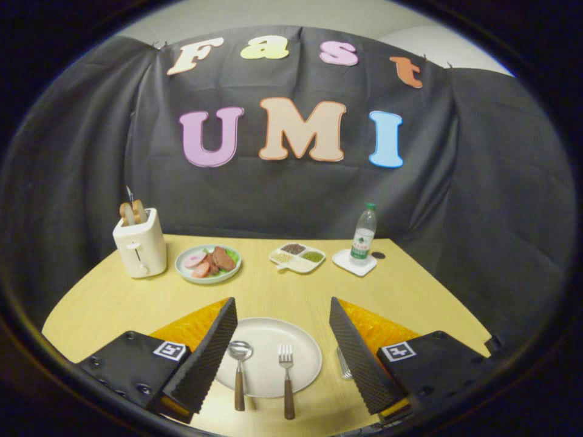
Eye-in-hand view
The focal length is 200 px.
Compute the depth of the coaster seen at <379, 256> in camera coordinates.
roughly 730 mm

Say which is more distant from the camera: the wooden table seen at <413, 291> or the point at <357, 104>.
the point at <357, 104>

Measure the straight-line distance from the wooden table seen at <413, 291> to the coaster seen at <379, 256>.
roughly 263 mm

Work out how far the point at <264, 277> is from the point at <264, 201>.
roughly 359 mm

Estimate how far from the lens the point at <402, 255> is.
roughly 739 mm

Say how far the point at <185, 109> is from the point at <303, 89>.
roughly 489 mm

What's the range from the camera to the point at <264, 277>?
roughly 555 mm

